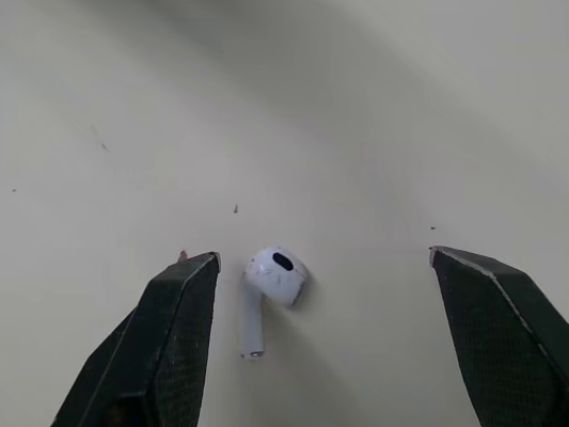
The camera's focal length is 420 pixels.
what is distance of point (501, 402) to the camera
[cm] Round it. ~7 cm.
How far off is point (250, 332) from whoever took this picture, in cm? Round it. ~12 cm.
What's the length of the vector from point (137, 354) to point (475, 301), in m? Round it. ~0.06 m.
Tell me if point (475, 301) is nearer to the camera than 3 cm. Nope.
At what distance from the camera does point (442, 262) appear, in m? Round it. ~0.10 m.
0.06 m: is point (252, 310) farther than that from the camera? Yep.
